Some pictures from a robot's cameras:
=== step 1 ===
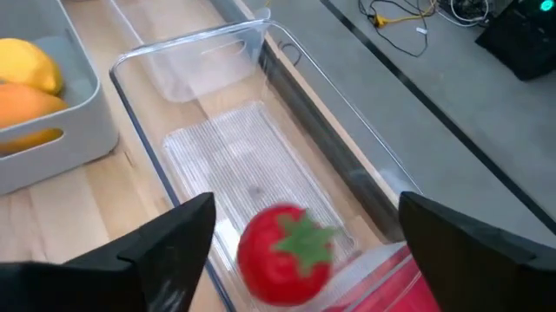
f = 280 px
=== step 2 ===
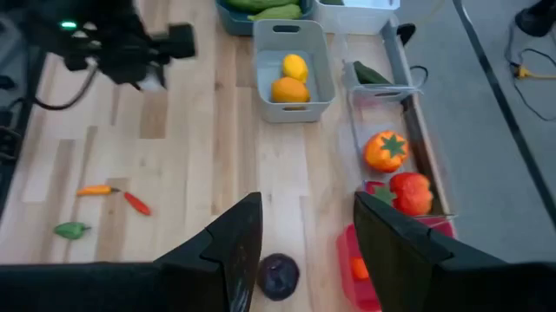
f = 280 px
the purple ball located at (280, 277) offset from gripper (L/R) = Left by 1.2 cm
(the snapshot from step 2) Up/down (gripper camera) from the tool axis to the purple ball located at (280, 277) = Down
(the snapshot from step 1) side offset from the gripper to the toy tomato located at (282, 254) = Left by 0.9 cm
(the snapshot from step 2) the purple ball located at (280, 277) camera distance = 40.6 cm
